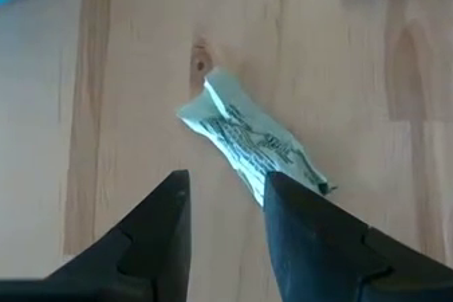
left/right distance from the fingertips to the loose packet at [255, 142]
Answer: About 1 centimetre right.
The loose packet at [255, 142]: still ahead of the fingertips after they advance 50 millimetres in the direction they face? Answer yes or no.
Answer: No
